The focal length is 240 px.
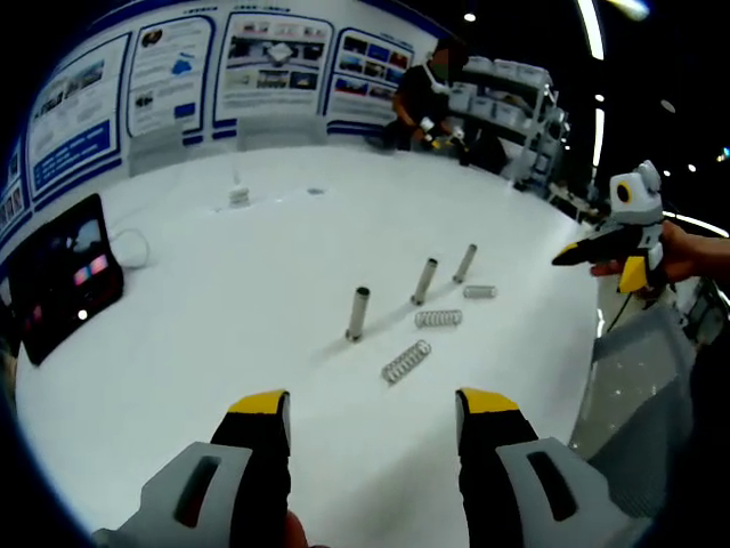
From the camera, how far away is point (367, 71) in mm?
1723

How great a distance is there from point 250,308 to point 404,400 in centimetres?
16.9

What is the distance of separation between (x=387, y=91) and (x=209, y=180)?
2.39 metres

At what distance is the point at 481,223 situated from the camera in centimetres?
53.7

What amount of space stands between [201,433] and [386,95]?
9.331 ft

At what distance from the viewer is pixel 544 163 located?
2.90 metres

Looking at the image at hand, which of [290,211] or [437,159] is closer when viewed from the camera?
[290,211]

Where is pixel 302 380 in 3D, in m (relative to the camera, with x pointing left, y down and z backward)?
(0.053, 0.081, -0.178)

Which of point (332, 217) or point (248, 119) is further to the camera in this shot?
point (248, 119)

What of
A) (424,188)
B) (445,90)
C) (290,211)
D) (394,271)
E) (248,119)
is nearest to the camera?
(394,271)

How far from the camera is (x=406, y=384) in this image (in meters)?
0.19

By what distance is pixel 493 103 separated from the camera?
1.78 metres

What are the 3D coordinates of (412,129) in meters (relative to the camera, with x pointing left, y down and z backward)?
(-0.266, -0.921, -1.267)

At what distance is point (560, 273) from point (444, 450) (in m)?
0.50

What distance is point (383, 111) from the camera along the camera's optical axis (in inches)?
85.29

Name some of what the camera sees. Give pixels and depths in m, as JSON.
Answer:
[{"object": "table", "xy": [388, 188], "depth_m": 0.587}, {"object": "pins", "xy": [359, 314], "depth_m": 0.197}]

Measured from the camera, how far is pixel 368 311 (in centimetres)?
25.2

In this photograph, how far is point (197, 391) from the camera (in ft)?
0.47
